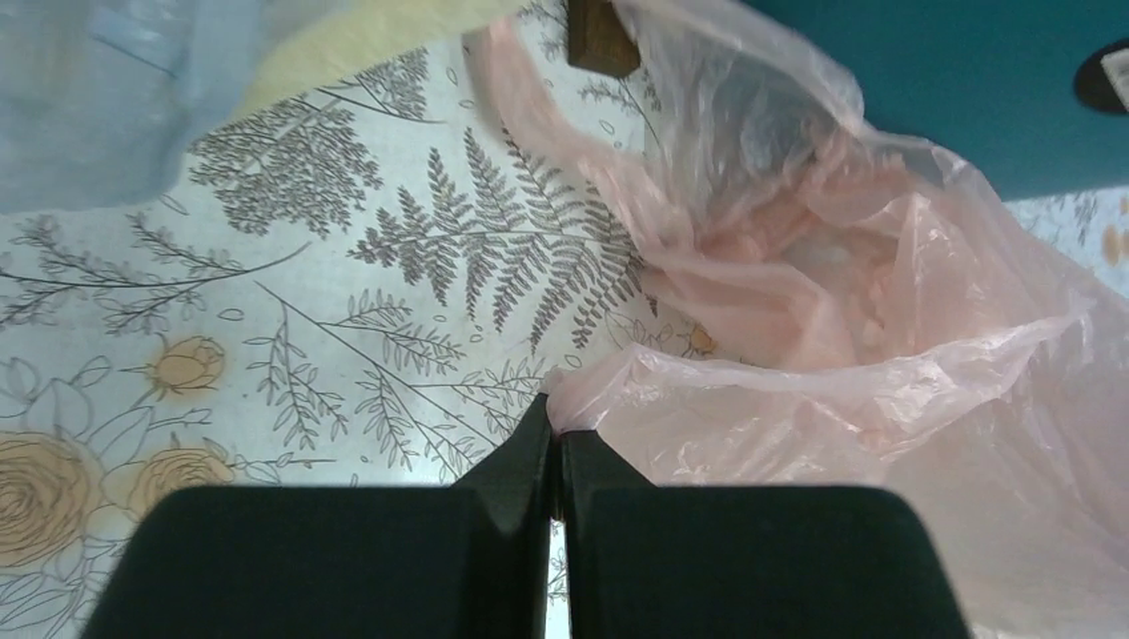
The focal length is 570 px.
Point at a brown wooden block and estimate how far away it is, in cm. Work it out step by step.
Location: (601, 47)
Endpoints: (569, 39), (630, 39)
Size in pixels = 630 - 569 = 61 px
Real size: about 2.8 cm
Depth = focal length * real size / size in pixels = 570 * 2.8 / 61 = 26.2 cm
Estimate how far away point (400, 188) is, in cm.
21.8
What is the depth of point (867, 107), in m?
0.226
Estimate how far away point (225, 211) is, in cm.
18.9
